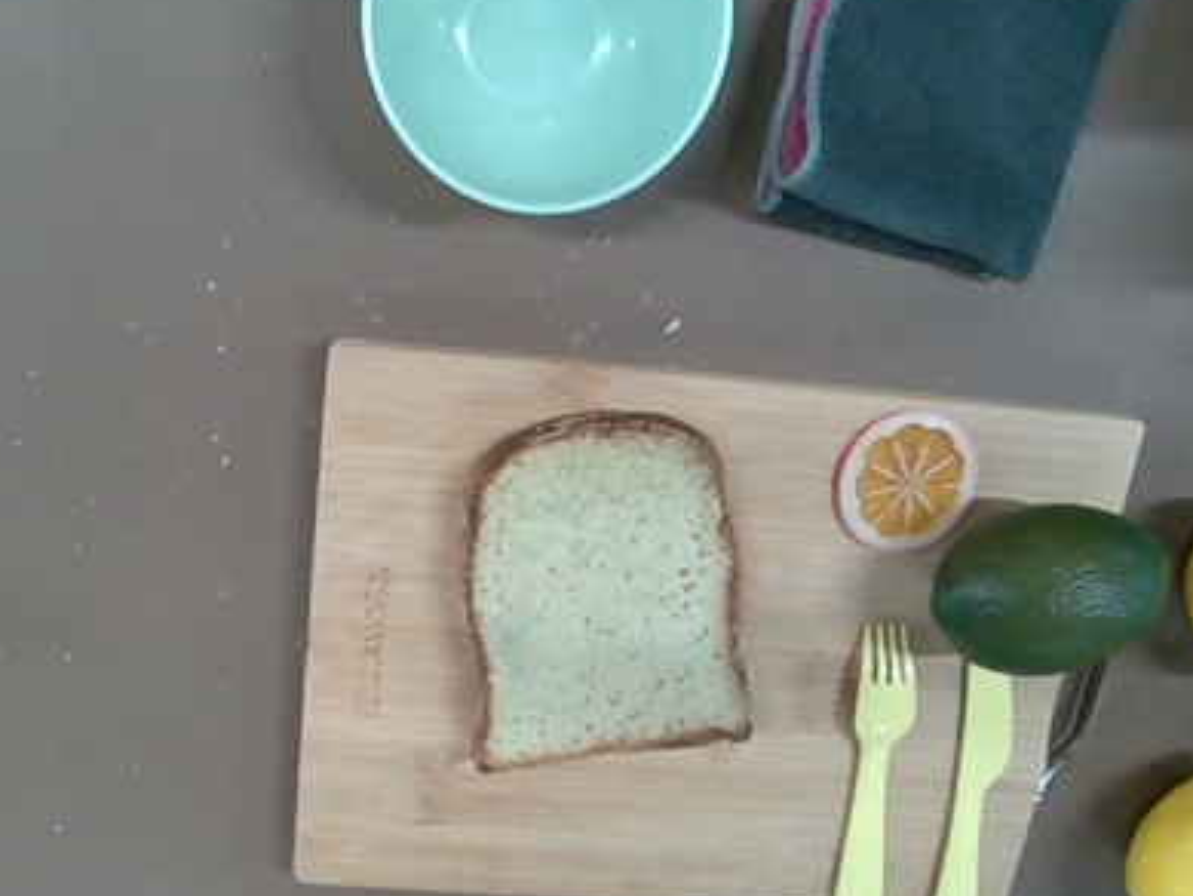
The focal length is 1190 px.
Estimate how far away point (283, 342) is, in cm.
46.2
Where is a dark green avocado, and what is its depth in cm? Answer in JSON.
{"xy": [1050, 584], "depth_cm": 43.1}
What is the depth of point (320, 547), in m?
0.476
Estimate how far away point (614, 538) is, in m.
0.471
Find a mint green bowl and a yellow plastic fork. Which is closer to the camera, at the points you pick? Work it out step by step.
Mint green bowl: pixel (550, 13), depth ≈ 41.5 cm
Yellow plastic fork: pixel (872, 784), depth ≈ 51.6 cm
Depths: 41.5 < 51.6
Closer to the camera: mint green bowl
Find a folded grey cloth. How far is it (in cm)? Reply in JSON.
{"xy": [964, 41], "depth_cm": 42.0}
